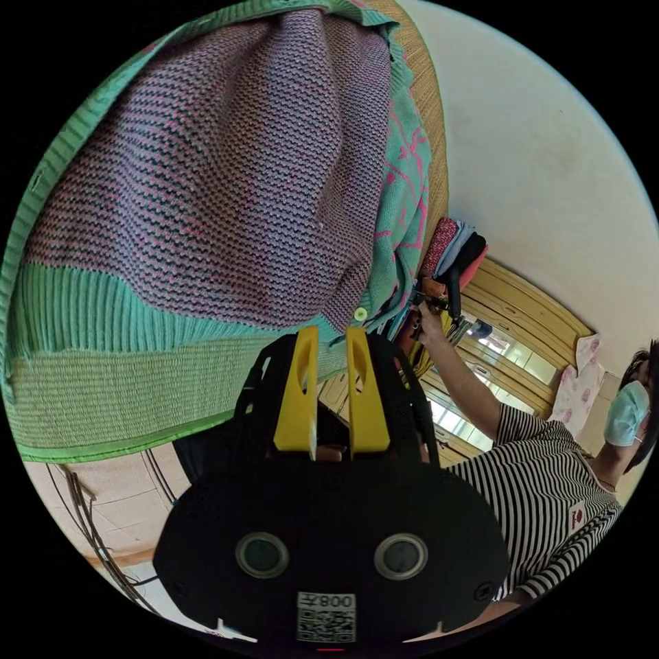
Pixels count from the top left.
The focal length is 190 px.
Prompt: how far apart the point at (x=405, y=445) and the point at (x=373, y=489)
A) 5 cm
B) 2 cm
Response: B

Prompt: Which is nearer to us in this shot, the point at (x=248, y=357) or the point at (x=441, y=228)?
A) the point at (x=248, y=357)
B) the point at (x=441, y=228)
Response: A

Prompt: Depth of the point at (x=244, y=345) from the viewer?
A) 20 cm
B) 34 cm
Response: A

Prompt: How far off is the point at (x=405, y=445) from whoever took this picture?
A) 6 cm
B) 9 cm
Response: A

Prompt: please estimate depth for the point at (x=290, y=439)
A) 6 cm
B) 4 cm
Response: A

